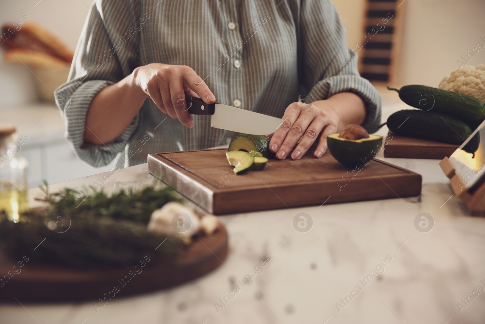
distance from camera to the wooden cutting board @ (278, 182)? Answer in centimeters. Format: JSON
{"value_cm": 84.2}
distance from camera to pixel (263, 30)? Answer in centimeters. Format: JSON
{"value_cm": 125.6}
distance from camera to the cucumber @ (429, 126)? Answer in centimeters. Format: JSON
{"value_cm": 112.6}
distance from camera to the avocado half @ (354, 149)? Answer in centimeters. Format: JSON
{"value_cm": 88.9}
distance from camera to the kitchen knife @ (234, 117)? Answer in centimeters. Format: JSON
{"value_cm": 100.1}
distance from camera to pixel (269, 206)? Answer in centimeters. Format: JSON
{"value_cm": 83.1}
